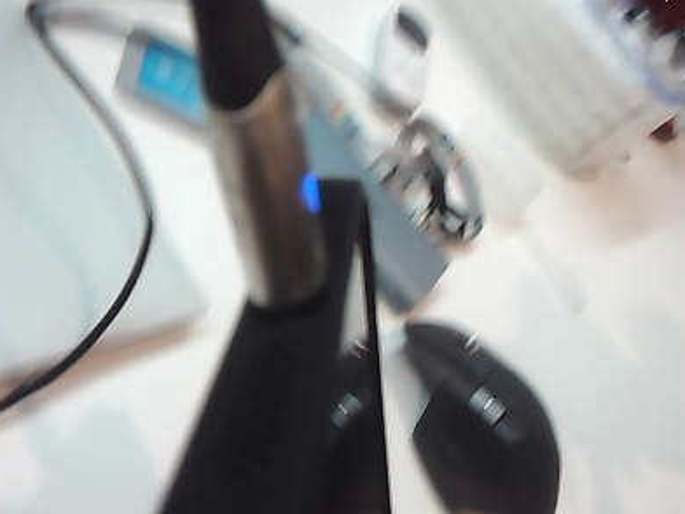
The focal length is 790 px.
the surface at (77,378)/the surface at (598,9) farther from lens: the surface at (598,9)
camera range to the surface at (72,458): 28.2 cm
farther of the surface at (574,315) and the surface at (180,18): the surface at (574,315)
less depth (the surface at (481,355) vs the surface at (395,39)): the surface at (481,355)
